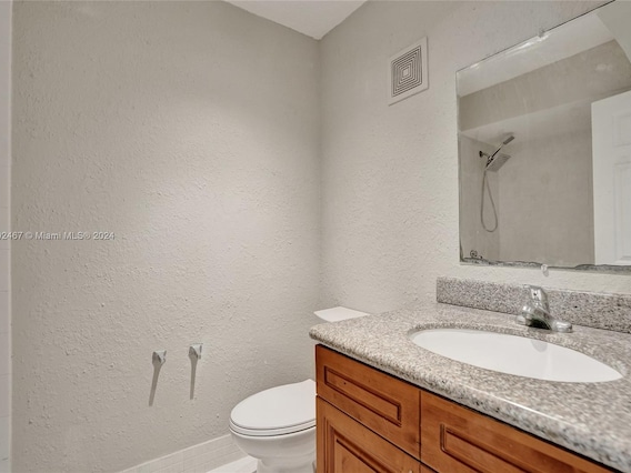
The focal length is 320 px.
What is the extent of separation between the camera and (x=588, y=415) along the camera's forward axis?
453mm

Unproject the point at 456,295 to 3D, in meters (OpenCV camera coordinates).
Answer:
(0.56, 0.23, 1.23)

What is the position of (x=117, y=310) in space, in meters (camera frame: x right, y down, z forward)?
(-0.88, 0.33, 1.45)

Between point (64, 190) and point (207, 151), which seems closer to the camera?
point (64, 190)

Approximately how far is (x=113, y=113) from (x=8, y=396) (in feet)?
3.90

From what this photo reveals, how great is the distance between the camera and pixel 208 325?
5.45 feet

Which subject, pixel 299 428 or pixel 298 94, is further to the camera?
pixel 298 94

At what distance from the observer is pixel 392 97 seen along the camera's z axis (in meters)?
1.54

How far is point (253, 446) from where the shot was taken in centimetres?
127

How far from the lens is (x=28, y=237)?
4.21 feet

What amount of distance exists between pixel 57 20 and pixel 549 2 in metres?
1.85

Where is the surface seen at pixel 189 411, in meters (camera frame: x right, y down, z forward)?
(-0.62, 0.87, 1.60)

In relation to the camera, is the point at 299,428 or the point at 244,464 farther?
the point at 244,464

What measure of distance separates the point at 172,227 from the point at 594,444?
1.61m

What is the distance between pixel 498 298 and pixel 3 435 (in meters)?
1.85

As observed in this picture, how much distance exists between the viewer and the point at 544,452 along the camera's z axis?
0.47m

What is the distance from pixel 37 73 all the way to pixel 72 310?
959 mm

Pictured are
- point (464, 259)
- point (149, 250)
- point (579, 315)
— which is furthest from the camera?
point (149, 250)

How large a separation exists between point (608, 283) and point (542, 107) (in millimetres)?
598

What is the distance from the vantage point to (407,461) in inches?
26.8

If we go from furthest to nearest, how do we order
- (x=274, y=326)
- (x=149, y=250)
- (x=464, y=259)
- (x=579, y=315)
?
(x=274, y=326), (x=149, y=250), (x=464, y=259), (x=579, y=315)

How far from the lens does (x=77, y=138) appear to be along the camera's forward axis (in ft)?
4.52

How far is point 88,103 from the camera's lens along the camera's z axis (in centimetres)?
140
